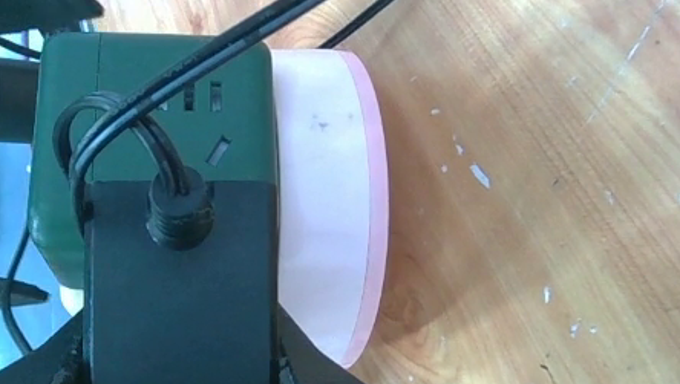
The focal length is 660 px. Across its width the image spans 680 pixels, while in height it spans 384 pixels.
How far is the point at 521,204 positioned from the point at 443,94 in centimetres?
4.3

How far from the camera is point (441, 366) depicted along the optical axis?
0.205m

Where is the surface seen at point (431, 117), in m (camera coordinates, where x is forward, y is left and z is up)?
(0.213, -0.027, 0.023)

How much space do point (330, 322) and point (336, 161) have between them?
41 millimetres

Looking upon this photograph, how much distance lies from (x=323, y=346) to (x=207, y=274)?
7.6 centimetres

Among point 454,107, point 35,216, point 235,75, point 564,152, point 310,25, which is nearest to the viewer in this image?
point 35,216

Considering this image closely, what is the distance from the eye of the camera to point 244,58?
0.160 metres

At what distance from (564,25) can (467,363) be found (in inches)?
3.74

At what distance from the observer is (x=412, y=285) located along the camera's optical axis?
216 millimetres

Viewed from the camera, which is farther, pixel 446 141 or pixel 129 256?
pixel 446 141

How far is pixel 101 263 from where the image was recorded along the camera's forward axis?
0.102 m

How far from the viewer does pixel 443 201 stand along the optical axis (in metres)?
0.208

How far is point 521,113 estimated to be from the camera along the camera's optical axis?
18.9 centimetres

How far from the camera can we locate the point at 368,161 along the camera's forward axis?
16.9 centimetres

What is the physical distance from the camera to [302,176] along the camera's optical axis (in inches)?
6.36

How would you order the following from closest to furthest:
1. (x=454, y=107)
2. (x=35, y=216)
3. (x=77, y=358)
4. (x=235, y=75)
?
1. (x=77, y=358)
2. (x=35, y=216)
3. (x=235, y=75)
4. (x=454, y=107)

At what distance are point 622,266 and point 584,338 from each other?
2.0cm

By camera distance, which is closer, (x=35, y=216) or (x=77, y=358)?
(x=77, y=358)

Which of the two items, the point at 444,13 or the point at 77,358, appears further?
the point at 444,13

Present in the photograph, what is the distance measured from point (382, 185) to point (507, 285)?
0.048m

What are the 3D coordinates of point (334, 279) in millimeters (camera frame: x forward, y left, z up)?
(164, 2, -22)

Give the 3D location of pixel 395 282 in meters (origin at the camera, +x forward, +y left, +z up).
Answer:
(0.222, -0.017, -0.030)

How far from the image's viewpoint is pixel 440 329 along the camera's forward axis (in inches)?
8.14
